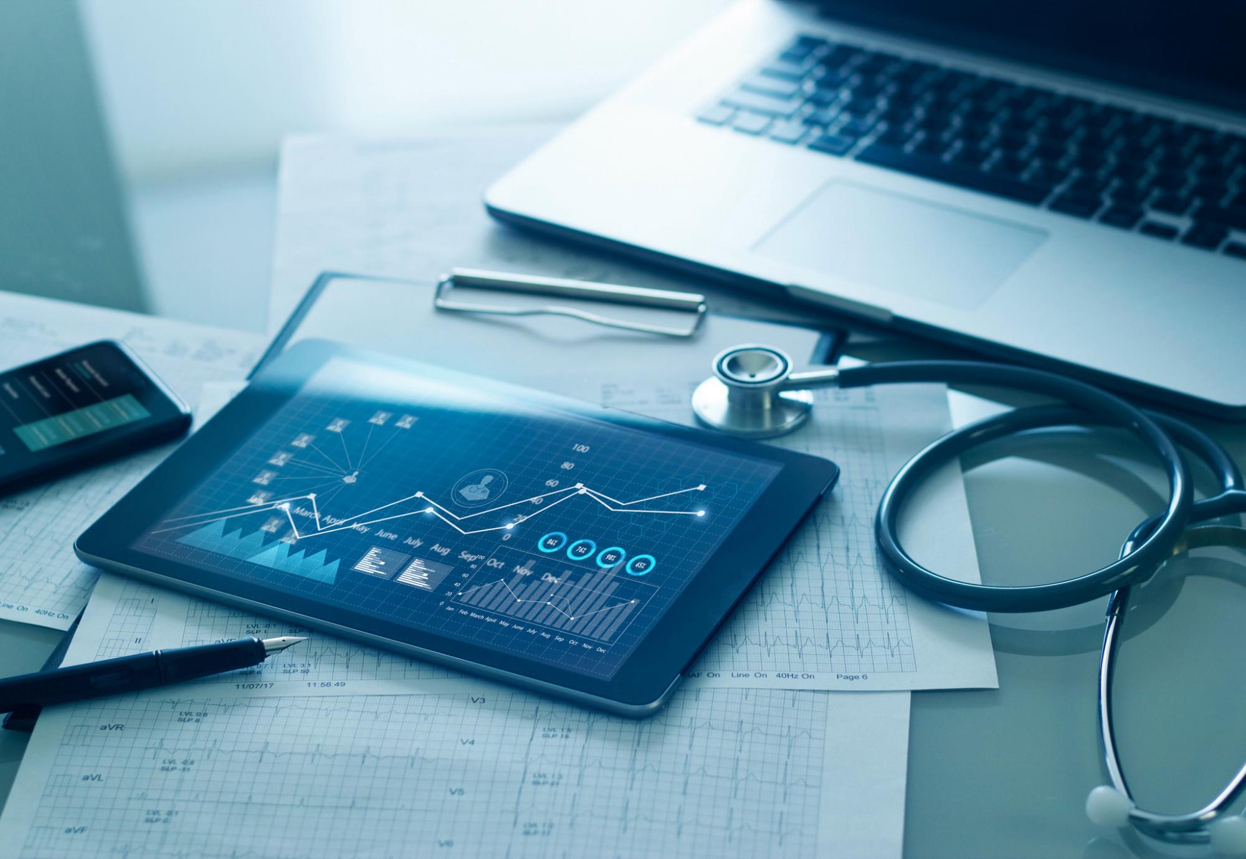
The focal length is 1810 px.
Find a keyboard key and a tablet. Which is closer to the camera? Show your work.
Keyboard key: pixel (953, 173), depth ≈ 83.4 cm
Tablet: pixel (467, 521), depth ≈ 67.5 cm
Comparison: 67.5 < 83.4
Closer: tablet
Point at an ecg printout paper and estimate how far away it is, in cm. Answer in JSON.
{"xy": [840, 553], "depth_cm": 67.5}
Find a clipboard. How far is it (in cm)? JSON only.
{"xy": [516, 336], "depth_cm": 79.3}
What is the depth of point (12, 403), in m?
0.739
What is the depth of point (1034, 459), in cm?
71.8
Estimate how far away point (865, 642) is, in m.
0.642
